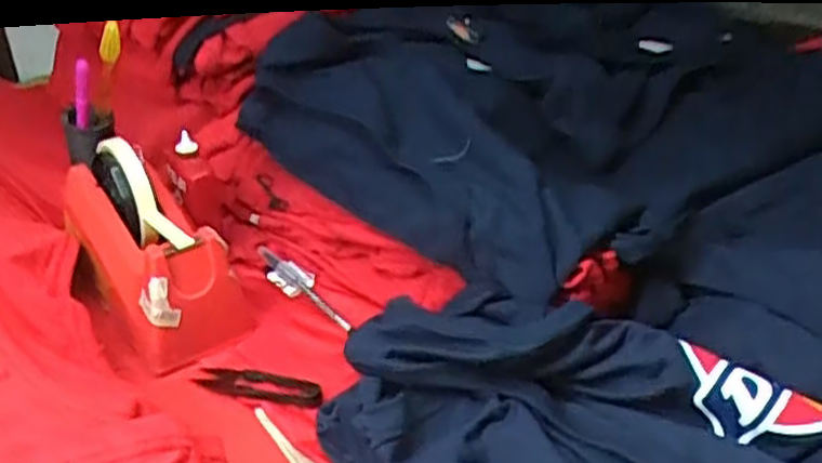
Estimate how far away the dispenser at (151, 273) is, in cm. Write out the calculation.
Endpoints: (103, 140), (196, 359)
True size ≈ 17.8 cm
Apparent size = √((196 − 103)² + (359 − 140)²) = 238 px
Focal length ≈ 850 px
Distance from the camera = focal length × true size ÷ apparent size = 850 × 17.8 ÷ 238 = 63.6 cm
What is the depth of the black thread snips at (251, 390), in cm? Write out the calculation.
Endpoints: (193, 378), (323, 398)
True size ≈ 9.0 cm
Apparent size = √((323 − 193)² + (398 − 378)²) = 132 px
Distance from the camera = focal length × true size ÷ apparent size = 850 × 9.0 ÷ 132 = 58.0 cm
